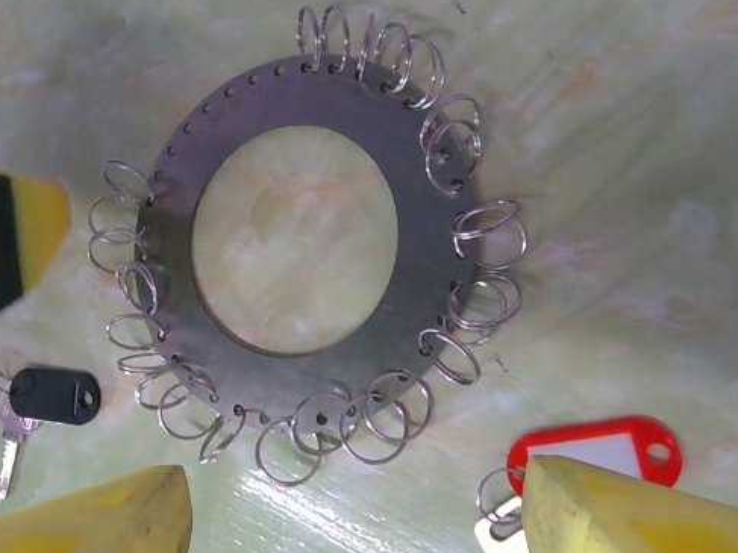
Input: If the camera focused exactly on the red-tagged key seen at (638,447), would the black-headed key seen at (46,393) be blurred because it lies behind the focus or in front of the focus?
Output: behind the focus
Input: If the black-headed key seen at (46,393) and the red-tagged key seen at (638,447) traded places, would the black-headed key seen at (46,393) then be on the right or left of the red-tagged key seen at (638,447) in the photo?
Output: right
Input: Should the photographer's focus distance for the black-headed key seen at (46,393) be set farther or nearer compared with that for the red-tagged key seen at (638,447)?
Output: farther
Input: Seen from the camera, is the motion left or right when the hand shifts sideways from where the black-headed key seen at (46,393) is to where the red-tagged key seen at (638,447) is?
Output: right
